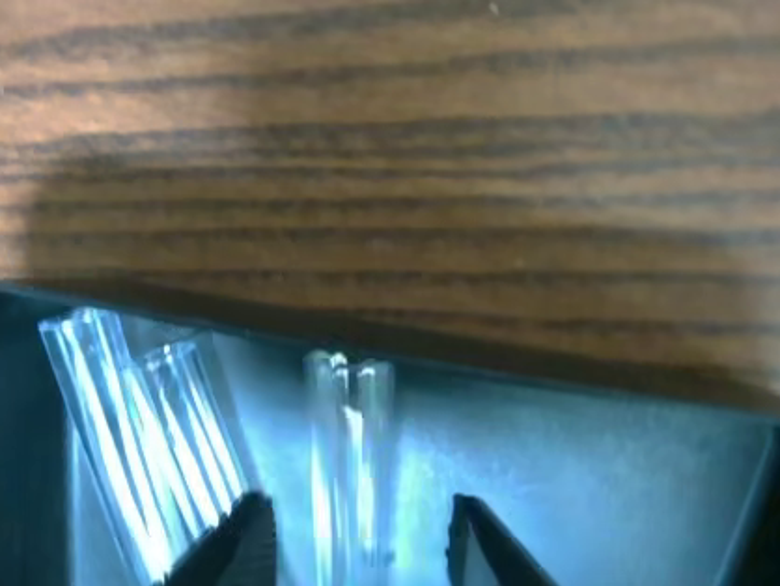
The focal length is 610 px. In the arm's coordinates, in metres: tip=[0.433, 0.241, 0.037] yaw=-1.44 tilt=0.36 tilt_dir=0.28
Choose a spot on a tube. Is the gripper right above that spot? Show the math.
Tube: at (348, 404)
Where the gripper would land: (390, 415)
Gap right in the picture ~ -0.010 m
Gap up in the picture ~ 0.002 m
Picture right, in the arm's axes = (cos(yaw), sin(yaw)) = (cos(-1.44), sin(-1.44)) = (0.130, -0.991)
Picture up, in the arm's axes = (-sin(yaw), cos(yaw)) = (0.991, 0.130)
Move = gap right * picture right + gap up * picture up = -0.010 * (0.130, -0.991) + 0.002 * (0.991, 0.130) = (0.001, 0.010) m
Goal = tip + move = (0.433, 0.241) + (0.001, 0.010) = (0.434, 0.251) m
Length of the move = sqrt(0.001**2 + 0.010**2) = 0.010 m
Lined up (within 0.02 m)? 0.010 < 0.02, so yes
